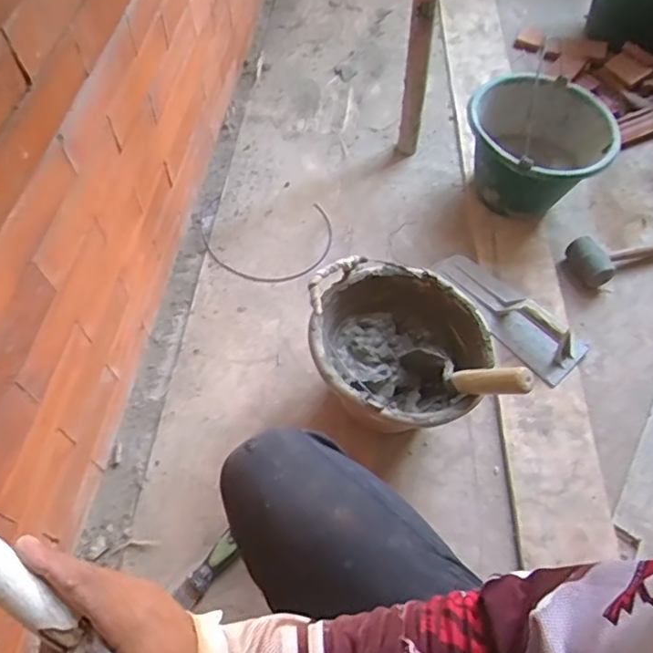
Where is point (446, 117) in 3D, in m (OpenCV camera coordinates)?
(0.267, -0.466, 1.258)

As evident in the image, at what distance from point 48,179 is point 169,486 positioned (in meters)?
0.463

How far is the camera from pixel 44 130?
0.587 meters

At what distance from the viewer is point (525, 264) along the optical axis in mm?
1036

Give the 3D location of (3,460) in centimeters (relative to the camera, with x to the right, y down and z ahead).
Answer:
(-33.2, 13.7, 59.1)

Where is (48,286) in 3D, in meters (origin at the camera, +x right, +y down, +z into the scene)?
(-0.307, -0.044, 0.634)

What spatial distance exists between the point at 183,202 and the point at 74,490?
0.535 metres

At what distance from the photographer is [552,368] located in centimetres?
93.9

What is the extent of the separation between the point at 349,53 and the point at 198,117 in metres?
0.498

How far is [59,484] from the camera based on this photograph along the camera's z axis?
0.719m

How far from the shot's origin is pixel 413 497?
85.9cm

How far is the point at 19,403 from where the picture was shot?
0.611m

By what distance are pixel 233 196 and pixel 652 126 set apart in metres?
0.979

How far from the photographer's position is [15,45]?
20.51 inches

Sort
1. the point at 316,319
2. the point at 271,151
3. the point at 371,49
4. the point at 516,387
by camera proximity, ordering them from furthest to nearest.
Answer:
the point at 371,49
the point at 271,151
the point at 316,319
the point at 516,387

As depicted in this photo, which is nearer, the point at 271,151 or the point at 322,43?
the point at 271,151

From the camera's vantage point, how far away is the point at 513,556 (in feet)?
2.616

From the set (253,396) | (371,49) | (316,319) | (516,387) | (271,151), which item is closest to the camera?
(516,387)

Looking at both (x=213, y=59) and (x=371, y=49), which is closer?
(x=213, y=59)

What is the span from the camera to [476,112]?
100.3 cm

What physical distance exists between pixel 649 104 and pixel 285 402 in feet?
3.720

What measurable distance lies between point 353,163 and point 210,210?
30.6cm

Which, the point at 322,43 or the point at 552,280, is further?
the point at 322,43
